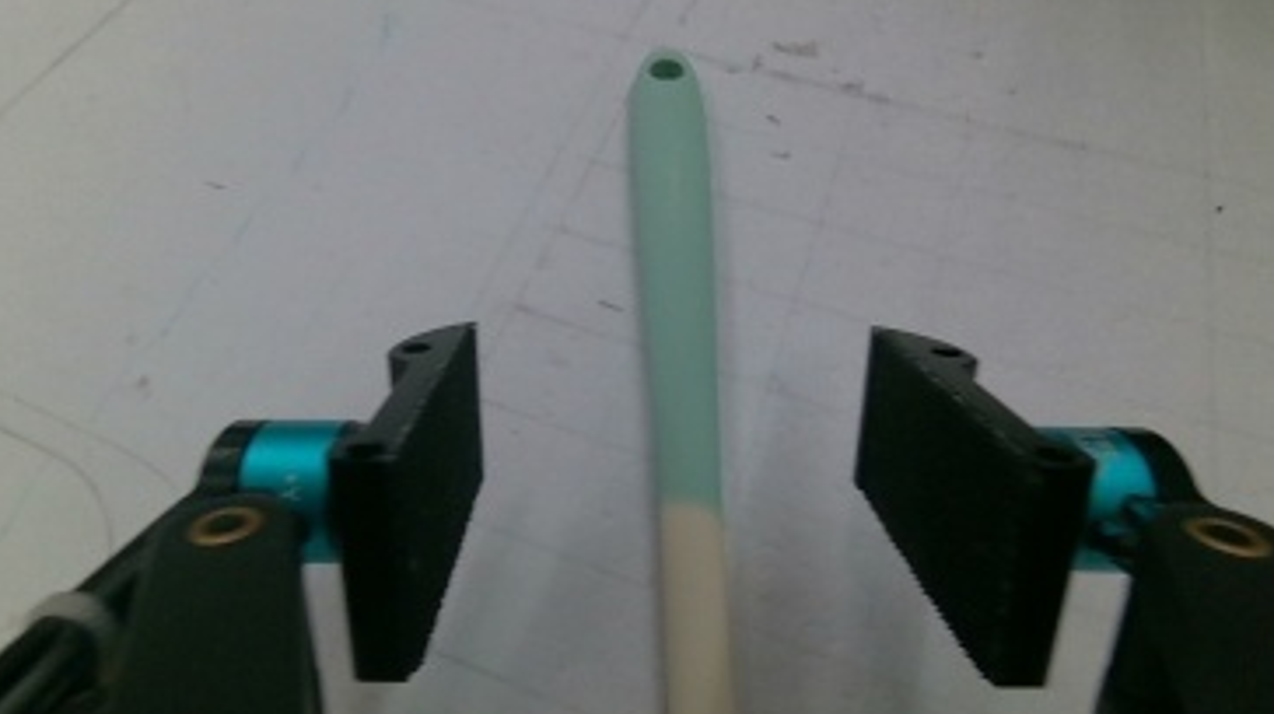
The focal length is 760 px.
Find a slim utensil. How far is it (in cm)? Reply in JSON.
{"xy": [673, 278], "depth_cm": 13.5}
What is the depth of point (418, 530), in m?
0.075
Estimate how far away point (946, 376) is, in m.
0.083
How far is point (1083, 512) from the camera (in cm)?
6.7
